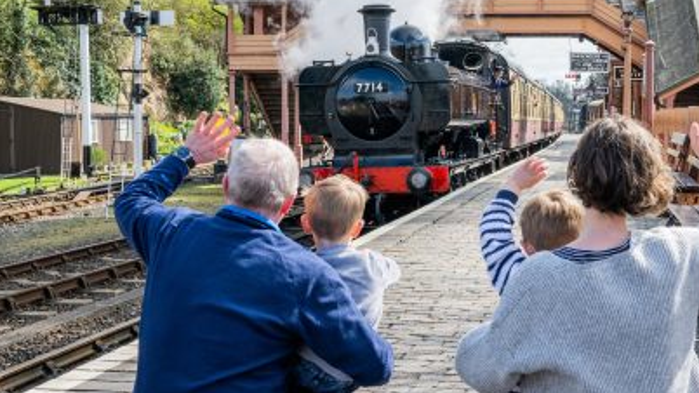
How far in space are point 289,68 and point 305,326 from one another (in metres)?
20.2

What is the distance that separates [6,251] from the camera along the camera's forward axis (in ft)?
46.2

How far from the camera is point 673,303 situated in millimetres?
2630

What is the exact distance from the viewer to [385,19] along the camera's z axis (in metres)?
16.0

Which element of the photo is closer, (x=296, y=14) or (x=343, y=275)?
(x=343, y=275)

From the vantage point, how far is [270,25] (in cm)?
2871

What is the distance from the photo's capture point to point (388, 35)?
627 inches

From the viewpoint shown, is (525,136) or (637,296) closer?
(637,296)

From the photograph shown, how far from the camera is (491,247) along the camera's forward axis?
10.5ft

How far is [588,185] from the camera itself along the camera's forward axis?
268 centimetres

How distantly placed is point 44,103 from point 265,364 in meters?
27.4

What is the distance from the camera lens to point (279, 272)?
295cm

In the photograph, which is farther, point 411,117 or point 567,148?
point 567,148

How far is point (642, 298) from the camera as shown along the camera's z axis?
103 inches

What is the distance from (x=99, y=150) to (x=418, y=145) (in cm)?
1793

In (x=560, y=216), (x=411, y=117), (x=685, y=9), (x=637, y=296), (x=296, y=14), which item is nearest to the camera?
(x=637, y=296)

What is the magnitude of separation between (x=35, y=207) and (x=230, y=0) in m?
9.77

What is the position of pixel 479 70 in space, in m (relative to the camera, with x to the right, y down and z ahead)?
(2.65, -2.57, 20.36)

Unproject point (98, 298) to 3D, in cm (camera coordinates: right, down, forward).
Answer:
(-260, 106, 1077)

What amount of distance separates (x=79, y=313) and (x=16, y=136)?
19226 millimetres

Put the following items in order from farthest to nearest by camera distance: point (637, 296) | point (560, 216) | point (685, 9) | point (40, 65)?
point (40, 65) > point (685, 9) > point (560, 216) > point (637, 296)

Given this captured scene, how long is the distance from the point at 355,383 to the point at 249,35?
2403 centimetres

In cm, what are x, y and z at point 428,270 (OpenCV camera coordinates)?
(72, 66, 900)
